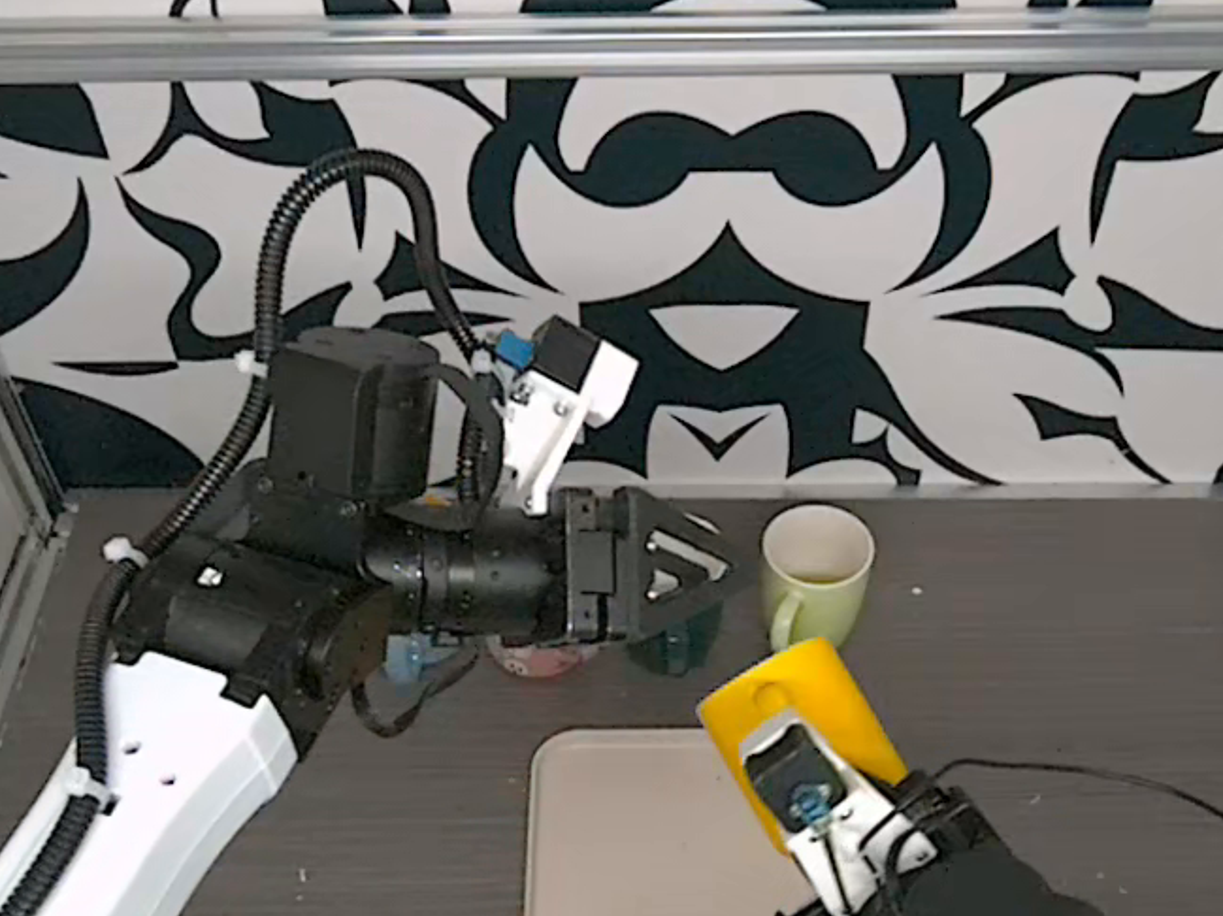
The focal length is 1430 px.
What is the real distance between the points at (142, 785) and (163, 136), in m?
0.707
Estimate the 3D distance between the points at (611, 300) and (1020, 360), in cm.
34.5
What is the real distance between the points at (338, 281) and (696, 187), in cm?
29.4
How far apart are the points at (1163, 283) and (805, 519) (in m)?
0.350
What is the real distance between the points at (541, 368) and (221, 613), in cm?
19.4
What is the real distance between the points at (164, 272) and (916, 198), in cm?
57.5
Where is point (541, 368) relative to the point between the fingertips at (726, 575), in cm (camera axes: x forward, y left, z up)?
-4.6, 8.5, 9.0
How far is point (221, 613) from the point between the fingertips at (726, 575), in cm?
25.3
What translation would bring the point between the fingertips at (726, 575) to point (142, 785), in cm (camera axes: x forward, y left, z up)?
-20.3, 20.6, -8.0
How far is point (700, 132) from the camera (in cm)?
101.8
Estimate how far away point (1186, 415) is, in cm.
122.1
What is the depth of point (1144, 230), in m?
1.086
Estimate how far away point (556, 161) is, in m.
1.044
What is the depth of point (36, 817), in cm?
47.2
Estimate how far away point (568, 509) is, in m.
0.601
